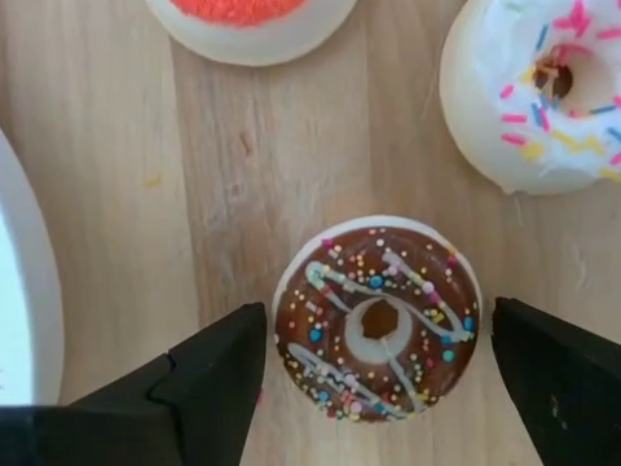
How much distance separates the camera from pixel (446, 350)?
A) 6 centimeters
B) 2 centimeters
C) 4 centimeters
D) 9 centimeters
D

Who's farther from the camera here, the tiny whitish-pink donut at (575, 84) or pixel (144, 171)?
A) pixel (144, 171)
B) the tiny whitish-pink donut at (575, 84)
A

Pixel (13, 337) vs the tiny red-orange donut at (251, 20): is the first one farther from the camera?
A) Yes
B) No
A

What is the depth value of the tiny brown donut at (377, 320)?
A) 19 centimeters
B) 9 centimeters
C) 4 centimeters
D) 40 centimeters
B

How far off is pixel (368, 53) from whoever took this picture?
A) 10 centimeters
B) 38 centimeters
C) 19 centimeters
A

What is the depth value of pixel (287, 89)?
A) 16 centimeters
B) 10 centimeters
B

